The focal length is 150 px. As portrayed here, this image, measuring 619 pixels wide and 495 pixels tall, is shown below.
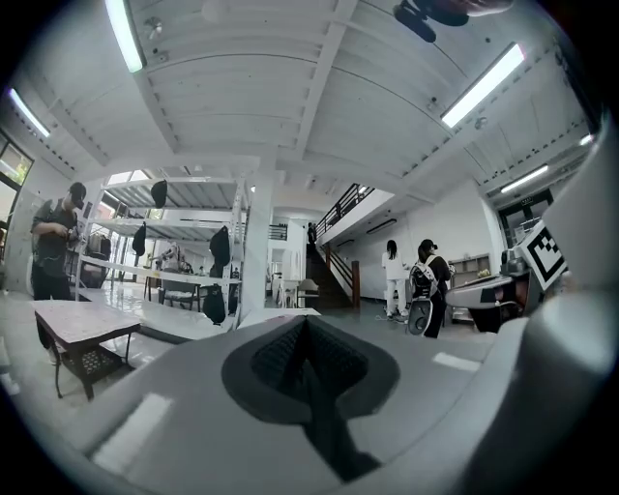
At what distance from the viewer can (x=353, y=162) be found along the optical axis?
2150 mm

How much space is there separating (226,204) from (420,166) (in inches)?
119.26

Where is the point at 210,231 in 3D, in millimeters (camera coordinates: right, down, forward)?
(-816, -114, 1112)

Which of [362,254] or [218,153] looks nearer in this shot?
[218,153]

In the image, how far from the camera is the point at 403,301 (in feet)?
8.40

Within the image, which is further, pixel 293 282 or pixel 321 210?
pixel 321 210

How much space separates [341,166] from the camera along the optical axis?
2.09 m

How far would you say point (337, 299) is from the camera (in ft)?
12.87

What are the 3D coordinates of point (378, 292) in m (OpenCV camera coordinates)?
(2.340, 1.539, 4.273)

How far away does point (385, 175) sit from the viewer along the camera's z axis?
2287mm

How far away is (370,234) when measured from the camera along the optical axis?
4.88 m

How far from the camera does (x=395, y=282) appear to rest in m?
2.77

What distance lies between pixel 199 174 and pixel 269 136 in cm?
417.4

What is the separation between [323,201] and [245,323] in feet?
25.05

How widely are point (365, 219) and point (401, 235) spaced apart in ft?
3.84

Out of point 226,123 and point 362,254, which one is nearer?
point 226,123

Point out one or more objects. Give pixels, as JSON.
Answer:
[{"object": "clothing", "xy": [324, 426]}, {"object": "standing person", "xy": [53, 256]}]

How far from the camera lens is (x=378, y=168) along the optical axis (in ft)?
7.26
